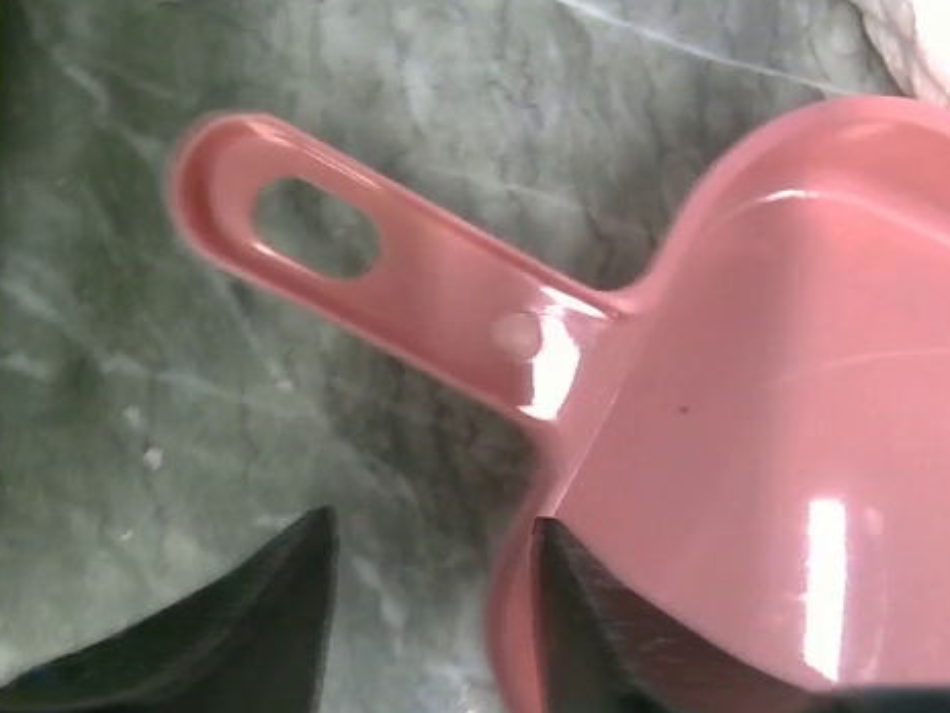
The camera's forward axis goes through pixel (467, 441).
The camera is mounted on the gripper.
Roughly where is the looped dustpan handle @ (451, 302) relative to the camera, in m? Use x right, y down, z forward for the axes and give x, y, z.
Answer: (-0.003, -0.025, 0.142)
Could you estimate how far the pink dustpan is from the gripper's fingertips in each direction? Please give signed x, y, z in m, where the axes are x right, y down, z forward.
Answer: (0.082, -0.019, 0.018)
